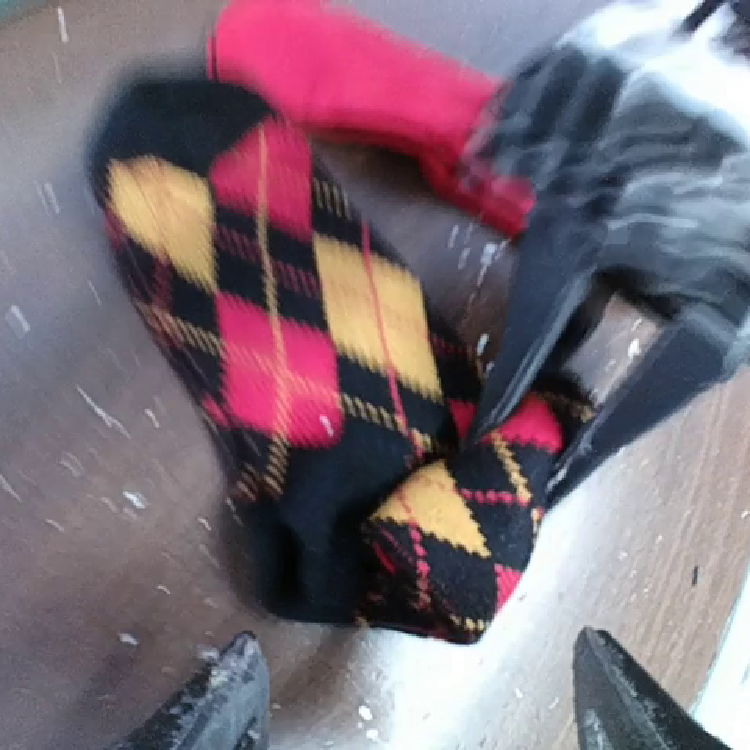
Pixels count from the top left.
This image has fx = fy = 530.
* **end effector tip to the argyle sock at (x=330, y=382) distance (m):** 0.080
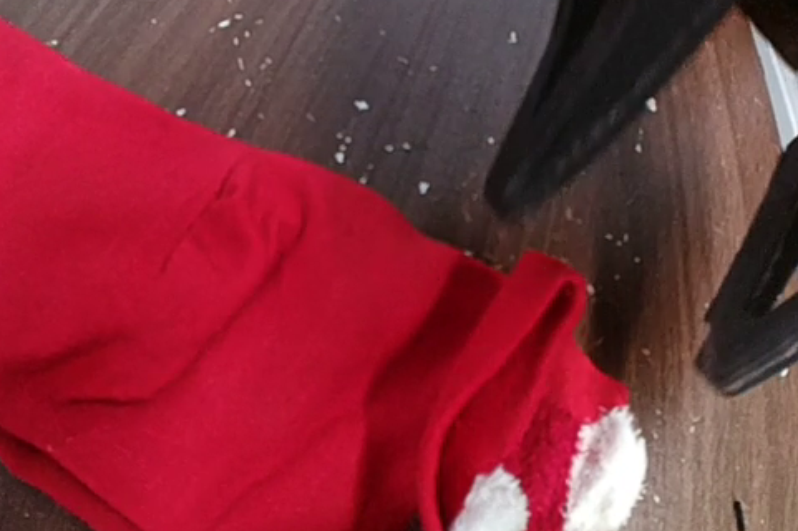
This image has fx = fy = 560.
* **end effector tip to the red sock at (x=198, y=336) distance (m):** 0.059
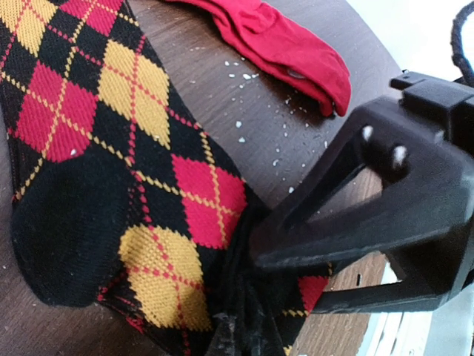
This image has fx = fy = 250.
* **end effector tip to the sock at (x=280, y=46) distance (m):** 0.179
